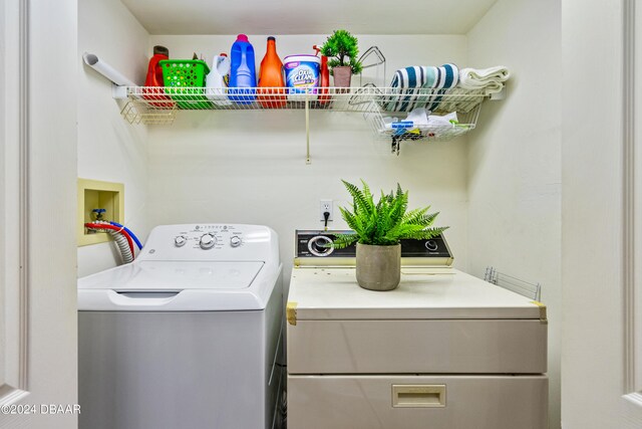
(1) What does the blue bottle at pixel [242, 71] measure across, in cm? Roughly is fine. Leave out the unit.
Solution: 10
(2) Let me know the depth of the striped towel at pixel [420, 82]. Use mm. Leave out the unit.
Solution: 1330
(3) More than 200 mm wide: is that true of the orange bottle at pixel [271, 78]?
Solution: No
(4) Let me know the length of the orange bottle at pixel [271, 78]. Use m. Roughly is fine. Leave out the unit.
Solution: 0.29
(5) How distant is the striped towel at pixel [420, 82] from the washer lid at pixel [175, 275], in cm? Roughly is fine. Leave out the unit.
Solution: 109
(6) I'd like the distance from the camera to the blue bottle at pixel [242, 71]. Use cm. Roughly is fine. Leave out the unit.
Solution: 141
